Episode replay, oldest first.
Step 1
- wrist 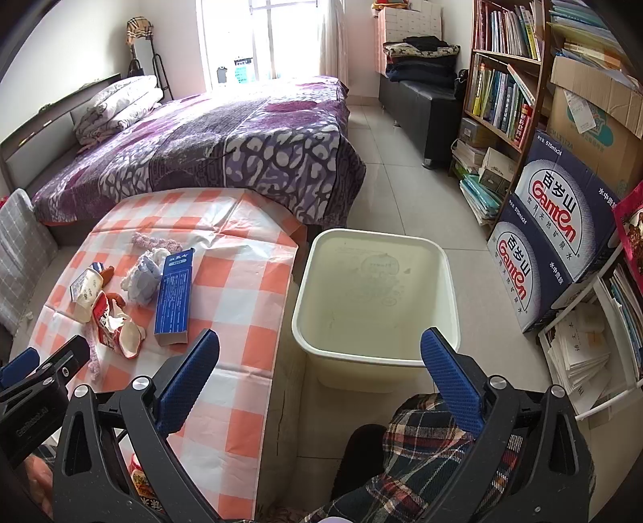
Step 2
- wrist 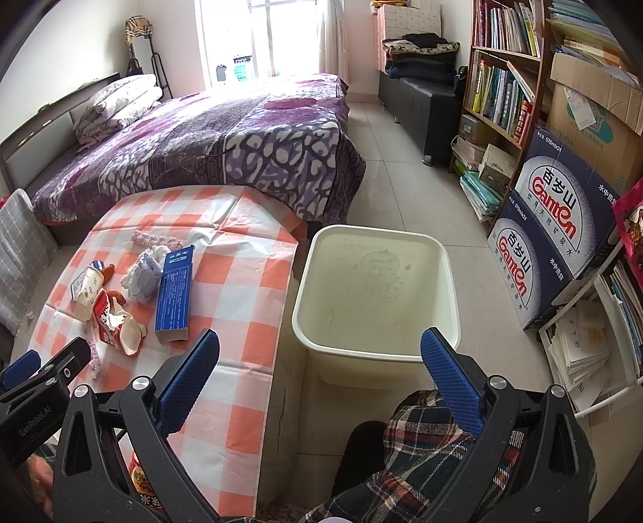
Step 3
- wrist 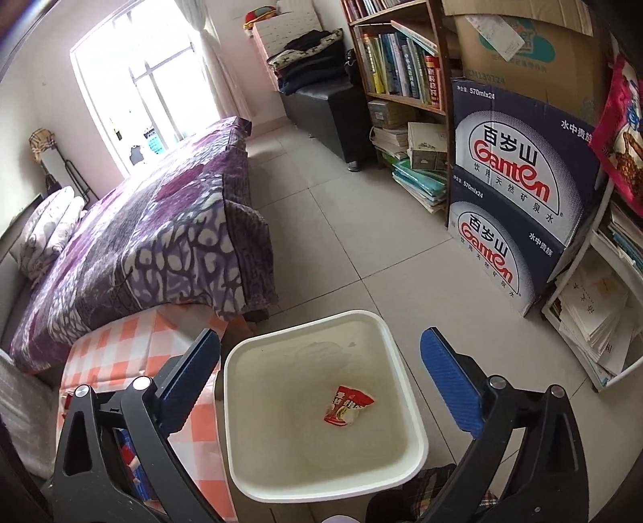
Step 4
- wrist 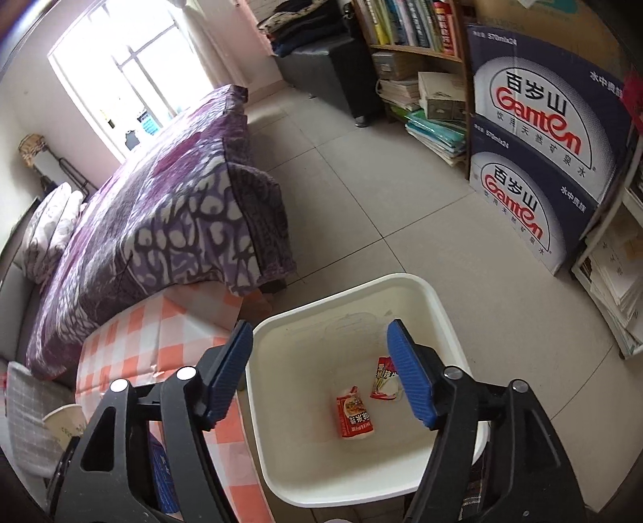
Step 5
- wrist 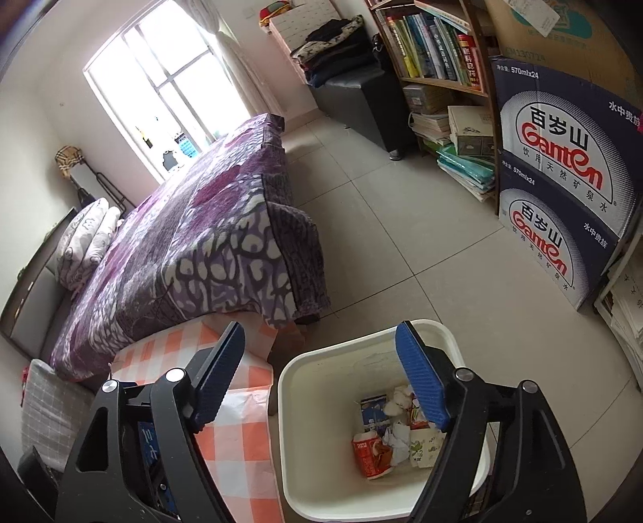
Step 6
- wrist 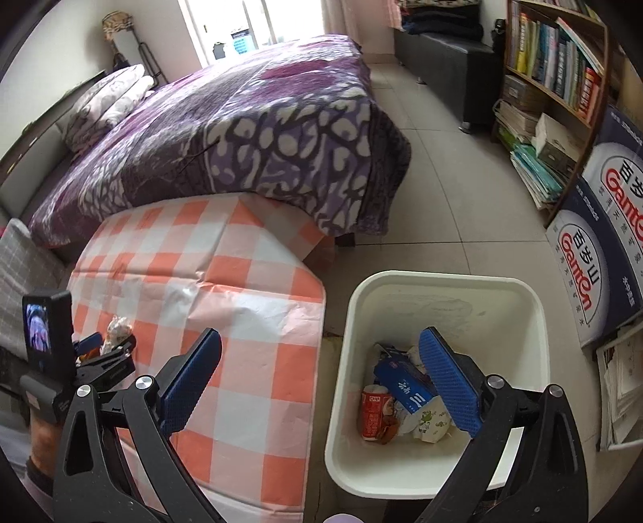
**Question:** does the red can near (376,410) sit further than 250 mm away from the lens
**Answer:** Yes

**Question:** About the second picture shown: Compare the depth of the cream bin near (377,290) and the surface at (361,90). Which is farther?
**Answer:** the surface at (361,90)

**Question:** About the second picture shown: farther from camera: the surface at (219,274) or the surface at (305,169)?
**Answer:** The surface at (305,169), I'd say.

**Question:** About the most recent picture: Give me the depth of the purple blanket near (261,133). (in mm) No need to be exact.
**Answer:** 347 mm or so.

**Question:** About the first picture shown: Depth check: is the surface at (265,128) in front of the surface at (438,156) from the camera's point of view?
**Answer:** Yes

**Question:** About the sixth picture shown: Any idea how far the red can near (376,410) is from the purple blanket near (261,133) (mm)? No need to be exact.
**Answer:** 488 mm or so.

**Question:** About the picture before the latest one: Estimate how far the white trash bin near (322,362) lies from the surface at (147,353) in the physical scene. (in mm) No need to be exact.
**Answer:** Around 451 mm.

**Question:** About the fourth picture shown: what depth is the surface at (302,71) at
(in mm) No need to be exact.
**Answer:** The camera is 1103 mm from the surface at (302,71).

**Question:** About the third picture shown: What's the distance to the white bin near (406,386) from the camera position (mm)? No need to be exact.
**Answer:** That's 232 mm.

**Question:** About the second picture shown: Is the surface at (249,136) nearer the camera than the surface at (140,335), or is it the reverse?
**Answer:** The surface at (140,335) sits closer.

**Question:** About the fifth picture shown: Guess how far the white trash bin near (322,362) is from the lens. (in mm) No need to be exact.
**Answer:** Maybe 313 mm.

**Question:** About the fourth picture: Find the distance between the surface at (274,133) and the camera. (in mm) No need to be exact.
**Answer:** That's 1247 mm.

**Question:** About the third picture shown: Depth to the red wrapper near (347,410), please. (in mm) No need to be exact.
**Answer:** Looks like 413 mm.

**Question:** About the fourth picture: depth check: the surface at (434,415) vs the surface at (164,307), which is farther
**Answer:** Looks like the surface at (164,307).

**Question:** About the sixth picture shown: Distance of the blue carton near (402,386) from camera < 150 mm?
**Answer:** No

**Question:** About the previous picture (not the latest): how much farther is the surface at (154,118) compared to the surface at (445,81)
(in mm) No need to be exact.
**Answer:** 1272 mm behind.

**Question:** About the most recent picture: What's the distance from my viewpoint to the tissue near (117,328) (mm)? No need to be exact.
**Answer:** I'd say 238 mm.

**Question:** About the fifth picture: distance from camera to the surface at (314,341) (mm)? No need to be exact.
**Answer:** About 622 mm from the camera.

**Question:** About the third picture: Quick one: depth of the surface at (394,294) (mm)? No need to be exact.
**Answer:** Roughly 623 mm from the viewpoint.

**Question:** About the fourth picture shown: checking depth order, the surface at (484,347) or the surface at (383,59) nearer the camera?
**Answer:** The surface at (484,347), I think.

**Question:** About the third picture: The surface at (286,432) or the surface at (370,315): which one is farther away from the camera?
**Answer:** Looks like the surface at (286,432).

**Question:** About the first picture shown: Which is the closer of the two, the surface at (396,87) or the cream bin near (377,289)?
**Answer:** the cream bin near (377,289)

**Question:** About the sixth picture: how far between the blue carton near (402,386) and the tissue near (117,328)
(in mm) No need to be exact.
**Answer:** Around 420 mm, point to point.

